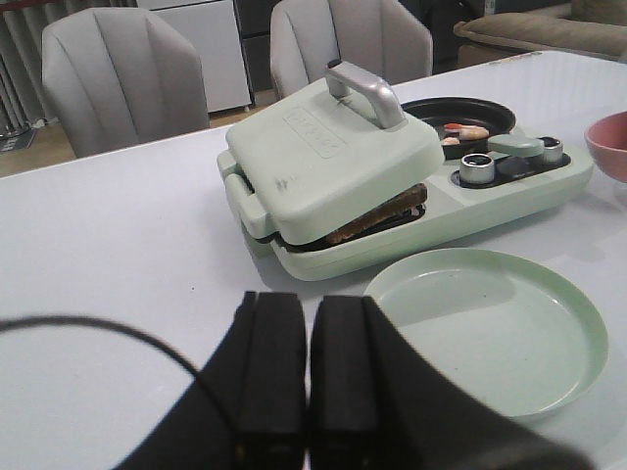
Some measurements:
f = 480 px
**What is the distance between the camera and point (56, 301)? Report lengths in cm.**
49.6 centimetres

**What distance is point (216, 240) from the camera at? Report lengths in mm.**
561 millimetres

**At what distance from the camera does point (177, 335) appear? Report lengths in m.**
0.431 metres

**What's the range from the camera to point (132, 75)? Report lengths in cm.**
160.3 centimetres

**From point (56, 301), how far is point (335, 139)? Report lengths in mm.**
328 millimetres

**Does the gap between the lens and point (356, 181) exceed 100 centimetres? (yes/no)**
no

